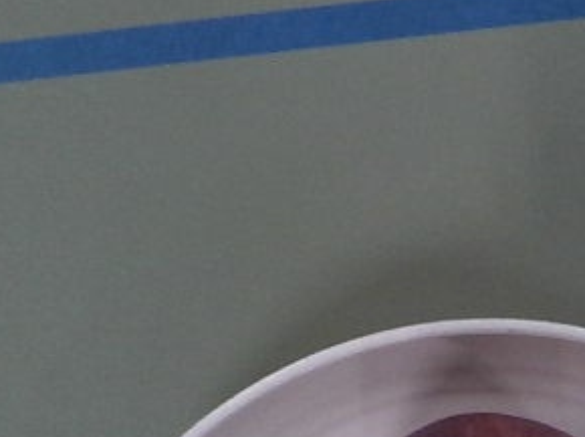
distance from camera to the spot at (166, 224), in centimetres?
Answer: About 21.3 centimetres.
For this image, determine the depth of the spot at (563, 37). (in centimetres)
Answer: About 19.9 centimetres.
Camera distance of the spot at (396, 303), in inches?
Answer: About 8.1 inches.
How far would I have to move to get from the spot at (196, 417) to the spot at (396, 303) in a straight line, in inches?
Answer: About 2.0 inches.
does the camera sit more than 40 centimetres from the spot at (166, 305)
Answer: No.
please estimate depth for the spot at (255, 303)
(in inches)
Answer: About 8.3 inches.
